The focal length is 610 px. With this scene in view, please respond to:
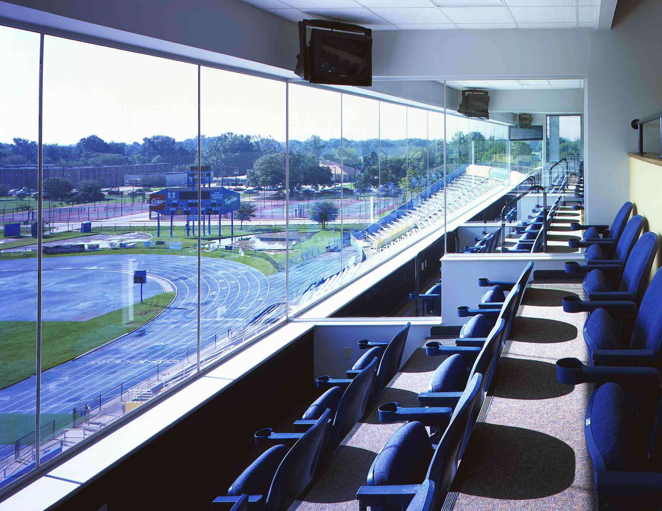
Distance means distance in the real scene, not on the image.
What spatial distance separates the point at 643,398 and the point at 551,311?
146 cm

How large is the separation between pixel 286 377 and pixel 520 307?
7.82 feet

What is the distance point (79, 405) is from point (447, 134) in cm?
402

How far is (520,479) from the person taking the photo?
1.74m

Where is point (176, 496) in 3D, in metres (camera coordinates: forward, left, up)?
(3.90, 0.98, -1.53)

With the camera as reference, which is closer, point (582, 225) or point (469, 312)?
point (469, 312)

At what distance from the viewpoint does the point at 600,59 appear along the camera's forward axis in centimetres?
534

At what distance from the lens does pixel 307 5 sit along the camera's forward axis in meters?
4.62

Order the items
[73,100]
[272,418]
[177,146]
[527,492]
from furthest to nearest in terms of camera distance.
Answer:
[272,418] > [177,146] > [73,100] > [527,492]

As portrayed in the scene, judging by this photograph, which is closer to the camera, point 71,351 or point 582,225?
point 71,351

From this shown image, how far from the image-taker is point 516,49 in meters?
5.43

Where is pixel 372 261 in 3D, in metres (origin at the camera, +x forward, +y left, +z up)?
(6.04, -0.41, -0.06)

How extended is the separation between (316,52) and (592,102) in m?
2.48

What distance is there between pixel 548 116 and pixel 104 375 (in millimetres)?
4328

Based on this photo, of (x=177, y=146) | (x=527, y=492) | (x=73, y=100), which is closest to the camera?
(x=527, y=492)

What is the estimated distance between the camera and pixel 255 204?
520 cm

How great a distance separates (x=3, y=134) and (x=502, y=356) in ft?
8.32

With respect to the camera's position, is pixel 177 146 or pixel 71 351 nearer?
pixel 71 351

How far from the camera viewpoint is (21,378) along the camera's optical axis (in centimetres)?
301

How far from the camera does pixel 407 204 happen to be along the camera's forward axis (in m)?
6.00

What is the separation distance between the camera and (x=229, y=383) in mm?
4473

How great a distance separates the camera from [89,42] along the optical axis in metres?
3.46

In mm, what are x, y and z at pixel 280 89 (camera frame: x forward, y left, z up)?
(5473, 449, 1478)
